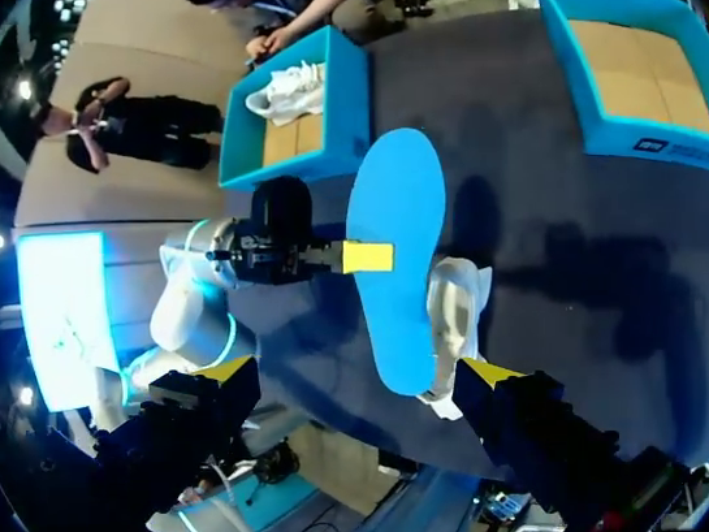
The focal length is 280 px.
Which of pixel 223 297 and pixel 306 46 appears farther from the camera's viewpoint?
pixel 306 46

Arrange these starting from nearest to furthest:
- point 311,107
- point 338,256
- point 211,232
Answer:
point 338,256 → point 211,232 → point 311,107

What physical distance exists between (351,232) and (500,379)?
0.18m

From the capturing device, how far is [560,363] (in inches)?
13.43

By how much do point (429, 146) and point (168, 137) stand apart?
1.73 m

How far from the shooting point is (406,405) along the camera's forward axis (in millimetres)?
519

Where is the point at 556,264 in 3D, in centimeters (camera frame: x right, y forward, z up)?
(31.5, 34.4, 0.1)

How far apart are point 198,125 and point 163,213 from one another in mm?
639

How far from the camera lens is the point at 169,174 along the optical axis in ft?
5.08

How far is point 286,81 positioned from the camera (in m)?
0.51

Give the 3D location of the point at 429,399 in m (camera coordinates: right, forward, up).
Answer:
(0.094, 0.307, -0.169)

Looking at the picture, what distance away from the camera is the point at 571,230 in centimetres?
32.4

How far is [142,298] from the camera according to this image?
56.48 inches

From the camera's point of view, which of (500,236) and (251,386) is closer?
(251,386)

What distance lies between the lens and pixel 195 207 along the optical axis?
68.47 inches

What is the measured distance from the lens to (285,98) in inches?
20.80

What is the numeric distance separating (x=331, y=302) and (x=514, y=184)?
0.45m

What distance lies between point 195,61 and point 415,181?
257.3 cm

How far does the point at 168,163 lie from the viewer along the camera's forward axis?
54.59 inches

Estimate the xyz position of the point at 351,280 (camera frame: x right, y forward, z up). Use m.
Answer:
(-0.005, 0.576, -0.030)

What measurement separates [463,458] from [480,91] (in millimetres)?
724

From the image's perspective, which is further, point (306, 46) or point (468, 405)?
point (306, 46)

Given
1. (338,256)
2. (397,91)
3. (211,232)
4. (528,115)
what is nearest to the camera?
(338,256)
